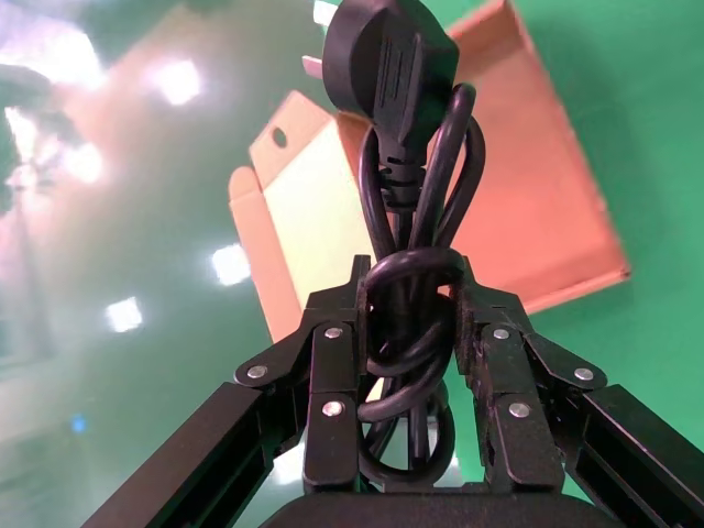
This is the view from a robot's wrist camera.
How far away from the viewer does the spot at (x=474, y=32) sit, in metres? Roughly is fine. 0.38m
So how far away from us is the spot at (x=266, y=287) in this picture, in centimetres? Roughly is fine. 54cm
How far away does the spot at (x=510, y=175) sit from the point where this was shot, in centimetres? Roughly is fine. 40cm
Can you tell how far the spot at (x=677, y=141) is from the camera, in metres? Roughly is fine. 0.33m
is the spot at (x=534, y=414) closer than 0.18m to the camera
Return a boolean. True
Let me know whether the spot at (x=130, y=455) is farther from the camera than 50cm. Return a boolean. True
